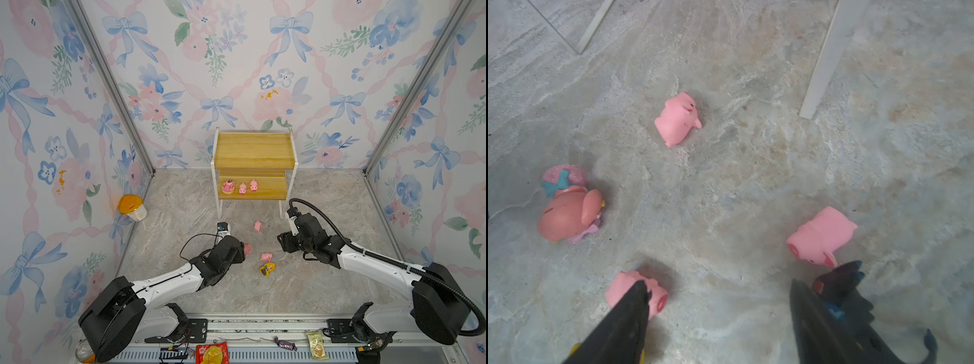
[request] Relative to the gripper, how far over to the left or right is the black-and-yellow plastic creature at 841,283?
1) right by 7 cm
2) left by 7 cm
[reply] 1
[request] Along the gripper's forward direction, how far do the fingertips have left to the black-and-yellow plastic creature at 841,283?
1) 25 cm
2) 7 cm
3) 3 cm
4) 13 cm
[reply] 3
